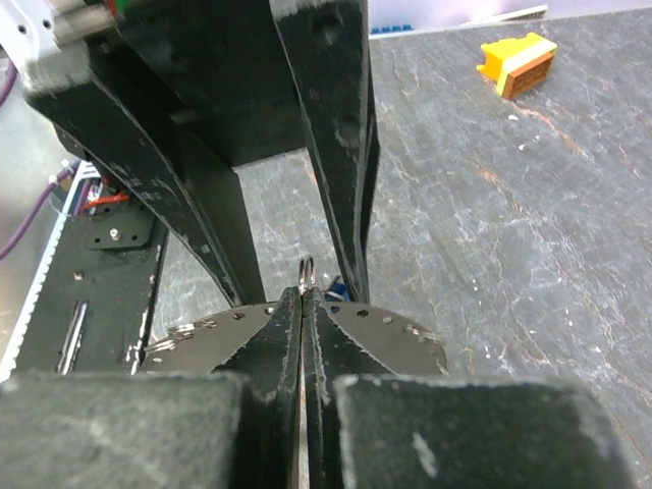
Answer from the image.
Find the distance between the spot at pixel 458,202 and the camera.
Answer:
Roughly 17.5 in.
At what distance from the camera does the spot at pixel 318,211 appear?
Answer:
That's 17.8 in.
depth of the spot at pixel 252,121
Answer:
Approximately 6.4 in.
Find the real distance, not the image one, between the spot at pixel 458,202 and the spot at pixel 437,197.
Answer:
About 0.8 in.
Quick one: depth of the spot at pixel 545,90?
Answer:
Roughly 20.7 in.
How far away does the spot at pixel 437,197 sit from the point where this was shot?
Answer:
It's 17.7 in away.
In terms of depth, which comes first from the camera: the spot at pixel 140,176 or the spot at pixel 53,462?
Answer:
The spot at pixel 53,462, I think.
